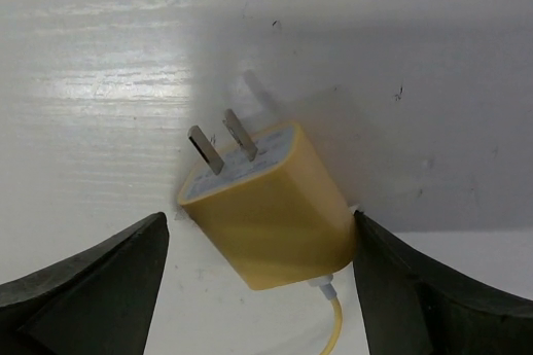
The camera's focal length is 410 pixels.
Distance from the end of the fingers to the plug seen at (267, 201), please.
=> 1.4 inches
